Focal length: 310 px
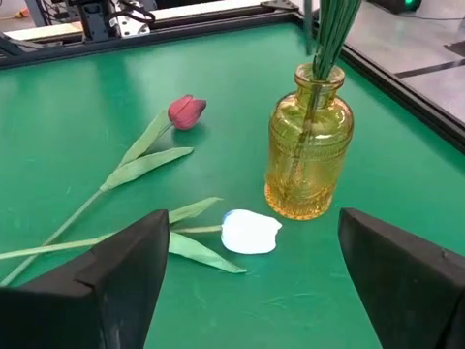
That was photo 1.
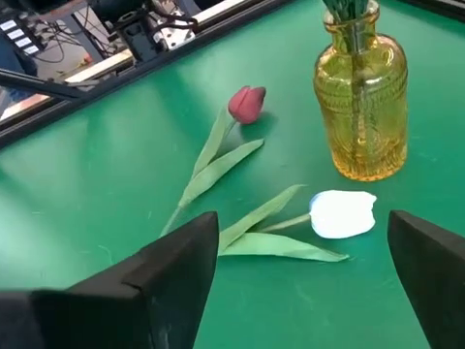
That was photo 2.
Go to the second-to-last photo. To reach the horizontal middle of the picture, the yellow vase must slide left.
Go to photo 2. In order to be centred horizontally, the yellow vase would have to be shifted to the left.
